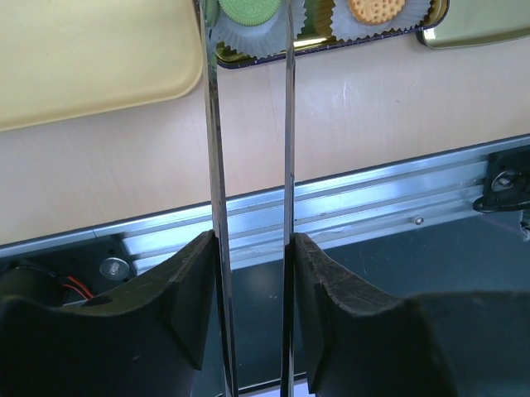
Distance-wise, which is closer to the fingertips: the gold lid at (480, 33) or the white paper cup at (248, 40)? The white paper cup.
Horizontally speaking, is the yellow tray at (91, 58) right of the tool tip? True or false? False.
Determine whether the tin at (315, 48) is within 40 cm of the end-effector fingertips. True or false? True.
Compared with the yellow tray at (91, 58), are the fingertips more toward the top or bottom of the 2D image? Bottom.
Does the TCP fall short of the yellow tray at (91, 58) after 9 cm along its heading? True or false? True.
